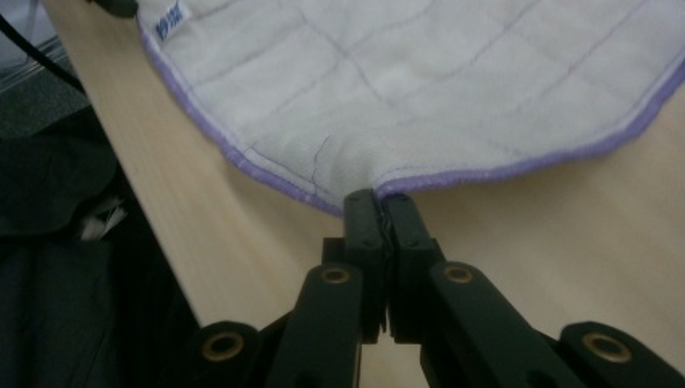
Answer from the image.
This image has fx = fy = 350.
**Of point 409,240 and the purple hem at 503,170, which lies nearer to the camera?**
Point 409,240

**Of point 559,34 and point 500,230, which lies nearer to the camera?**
Point 500,230

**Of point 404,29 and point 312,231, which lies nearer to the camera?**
Point 312,231

